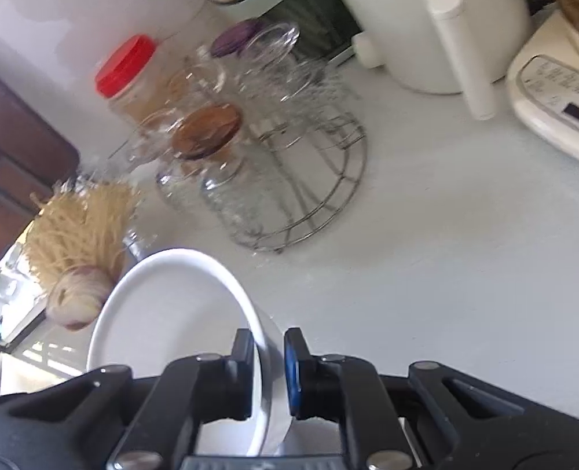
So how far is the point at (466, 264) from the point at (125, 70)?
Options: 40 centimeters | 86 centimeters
40 centimeters
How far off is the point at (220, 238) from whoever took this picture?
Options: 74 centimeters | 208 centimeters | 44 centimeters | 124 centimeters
44 centimeters
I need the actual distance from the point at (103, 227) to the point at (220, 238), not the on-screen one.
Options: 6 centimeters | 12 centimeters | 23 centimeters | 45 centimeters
12 centimeters
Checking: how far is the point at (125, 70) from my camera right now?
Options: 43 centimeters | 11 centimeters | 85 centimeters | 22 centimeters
43 centimeters
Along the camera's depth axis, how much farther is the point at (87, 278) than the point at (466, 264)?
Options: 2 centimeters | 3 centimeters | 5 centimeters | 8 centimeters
8 centimeters
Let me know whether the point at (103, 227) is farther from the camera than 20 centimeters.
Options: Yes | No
Yes
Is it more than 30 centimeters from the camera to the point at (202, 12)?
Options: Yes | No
Yes
